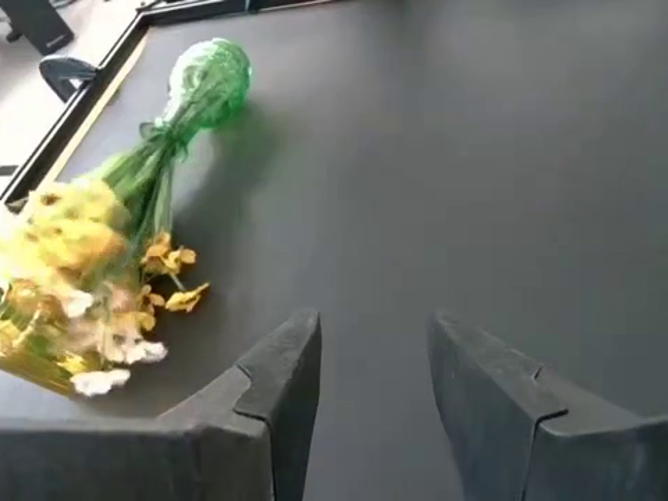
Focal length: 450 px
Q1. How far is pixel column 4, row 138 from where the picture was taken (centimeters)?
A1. 251.9 centimeters

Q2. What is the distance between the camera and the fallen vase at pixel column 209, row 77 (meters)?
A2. 0.429 meters

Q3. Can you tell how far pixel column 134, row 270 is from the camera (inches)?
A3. 13.6 inches

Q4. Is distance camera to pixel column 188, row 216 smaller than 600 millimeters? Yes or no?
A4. Yes

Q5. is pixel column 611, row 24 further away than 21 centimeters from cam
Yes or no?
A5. Yes

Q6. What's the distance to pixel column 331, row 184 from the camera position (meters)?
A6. 0.391 meters

